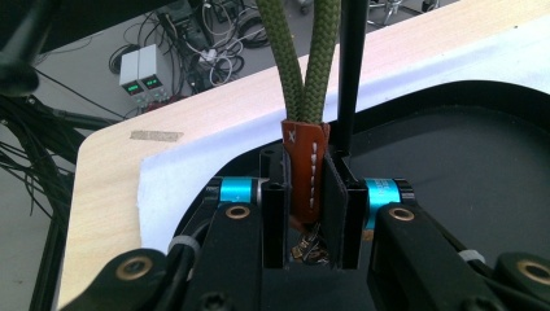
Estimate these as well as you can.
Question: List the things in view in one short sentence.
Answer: I can see a green cord with a brown leather end, black gripper jaws, a black tray, a wooden table, a pale sheet, and cables and electronic boxes in the background.

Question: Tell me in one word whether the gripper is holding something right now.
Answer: Yes

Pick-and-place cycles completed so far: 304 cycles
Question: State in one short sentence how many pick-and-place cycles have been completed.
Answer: So far, 304 cycles have been completed.

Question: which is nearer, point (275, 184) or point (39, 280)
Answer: Point (275, 184)

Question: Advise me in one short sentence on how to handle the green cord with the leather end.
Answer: Keep a firm grip on the leather end and move slowly so the loose cord doesn't snag.

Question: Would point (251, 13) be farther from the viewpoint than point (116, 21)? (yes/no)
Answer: Yes

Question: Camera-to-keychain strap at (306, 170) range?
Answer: 88 millimeters

